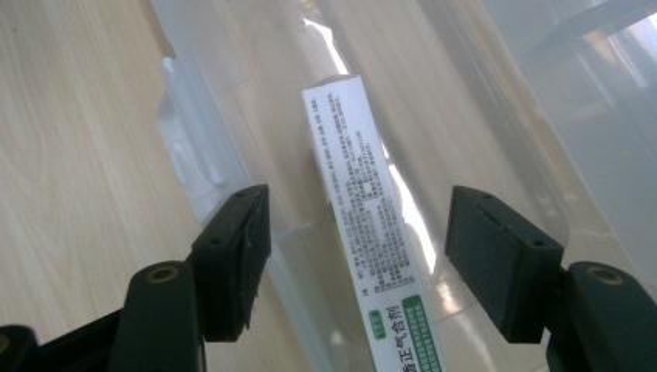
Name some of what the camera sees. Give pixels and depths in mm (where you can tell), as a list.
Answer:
- bin wall (192, 155)
- box (364, 233): 138 mm

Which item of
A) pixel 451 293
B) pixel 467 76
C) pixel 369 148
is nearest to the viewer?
pixel 369 148

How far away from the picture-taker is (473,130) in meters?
0.244

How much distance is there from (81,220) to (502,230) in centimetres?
26.6

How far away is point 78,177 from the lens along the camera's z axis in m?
0.240

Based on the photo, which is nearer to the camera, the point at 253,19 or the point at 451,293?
the point at 451,293

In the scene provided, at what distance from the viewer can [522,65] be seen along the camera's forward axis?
251mm

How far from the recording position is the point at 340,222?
13.9cm

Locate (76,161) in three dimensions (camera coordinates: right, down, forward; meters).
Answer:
(-0.181, -0.017, 0.241)

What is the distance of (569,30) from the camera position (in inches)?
10.03

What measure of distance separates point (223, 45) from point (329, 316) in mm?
211

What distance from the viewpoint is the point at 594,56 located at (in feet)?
0.827

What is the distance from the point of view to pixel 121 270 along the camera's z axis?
0.231m

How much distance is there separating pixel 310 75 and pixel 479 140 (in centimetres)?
13.2

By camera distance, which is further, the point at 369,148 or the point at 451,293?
the point at 451,293

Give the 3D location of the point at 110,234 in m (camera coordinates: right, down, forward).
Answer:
(-0.152, 0.034, 0.234)

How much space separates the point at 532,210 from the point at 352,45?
17.7cm

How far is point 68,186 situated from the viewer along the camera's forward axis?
239 millimetres
